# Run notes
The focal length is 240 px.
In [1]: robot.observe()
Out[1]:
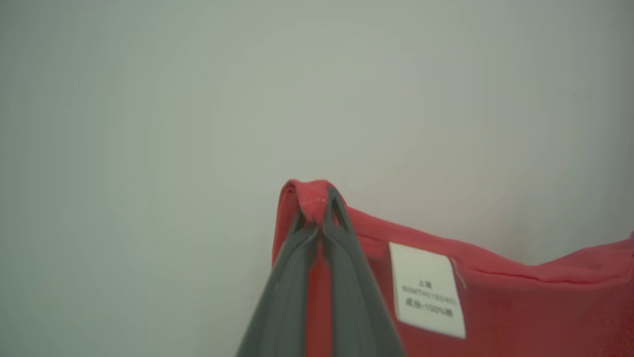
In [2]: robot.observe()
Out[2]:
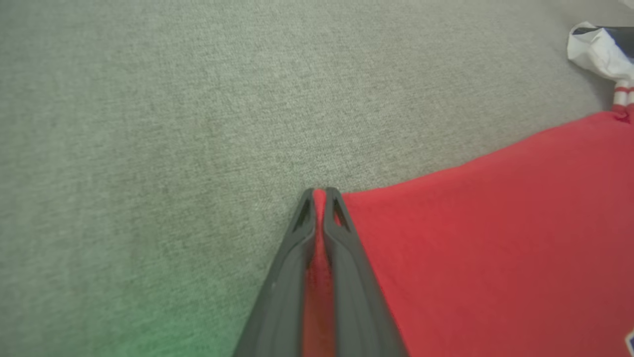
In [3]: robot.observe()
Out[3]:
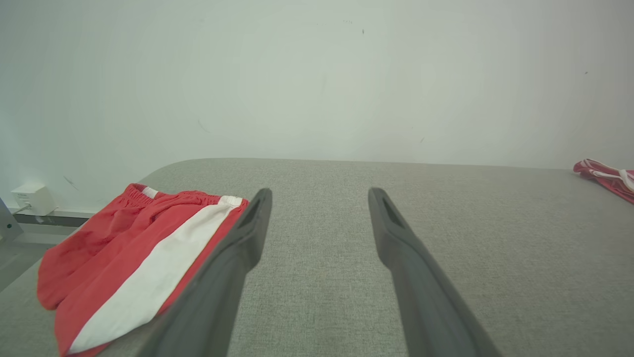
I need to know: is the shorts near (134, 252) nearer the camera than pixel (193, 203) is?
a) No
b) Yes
b)
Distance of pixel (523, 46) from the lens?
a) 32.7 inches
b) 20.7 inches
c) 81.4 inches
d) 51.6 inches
b)
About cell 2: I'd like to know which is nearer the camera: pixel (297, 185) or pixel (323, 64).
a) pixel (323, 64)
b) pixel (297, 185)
b)
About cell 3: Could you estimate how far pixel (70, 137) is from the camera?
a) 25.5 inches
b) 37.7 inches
a)
